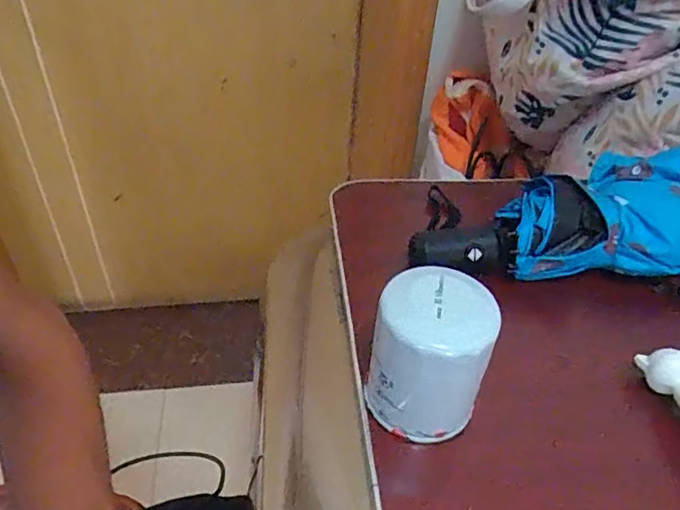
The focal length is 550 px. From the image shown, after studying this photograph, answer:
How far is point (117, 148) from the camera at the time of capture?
1174 mm

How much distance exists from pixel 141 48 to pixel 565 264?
0.933 metres

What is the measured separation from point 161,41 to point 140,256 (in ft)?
1.763

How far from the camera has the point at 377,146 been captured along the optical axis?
3.545 ft

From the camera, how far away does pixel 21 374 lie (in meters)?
0.367

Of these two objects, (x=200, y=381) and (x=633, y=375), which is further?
(x=200, y=381)

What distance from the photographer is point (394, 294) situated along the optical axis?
0.298 meters

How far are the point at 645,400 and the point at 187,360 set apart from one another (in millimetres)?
1233

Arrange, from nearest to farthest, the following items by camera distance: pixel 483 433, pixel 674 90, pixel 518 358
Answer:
pixel 483 433, pixel 518 358, pixel 674 90

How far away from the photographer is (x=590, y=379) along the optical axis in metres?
0.360

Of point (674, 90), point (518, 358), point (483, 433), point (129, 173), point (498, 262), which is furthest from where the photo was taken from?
point (129, 173)

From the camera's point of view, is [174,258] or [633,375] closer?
[633,375]

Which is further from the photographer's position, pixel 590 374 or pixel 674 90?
pixel 674 90

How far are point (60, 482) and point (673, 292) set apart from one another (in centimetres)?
46.2

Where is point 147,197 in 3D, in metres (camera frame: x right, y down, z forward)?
(-0.436, -0.131, 1.251)

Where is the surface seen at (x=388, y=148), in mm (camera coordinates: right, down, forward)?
(92, -202, 1045)

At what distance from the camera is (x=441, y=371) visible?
276mm

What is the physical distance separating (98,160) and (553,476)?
1125 mm

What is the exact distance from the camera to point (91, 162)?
3.855 ft

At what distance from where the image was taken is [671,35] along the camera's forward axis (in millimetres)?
521

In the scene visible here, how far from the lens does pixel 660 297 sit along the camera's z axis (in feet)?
1.382

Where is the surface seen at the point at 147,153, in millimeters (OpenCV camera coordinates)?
(-417, -220, 1195)
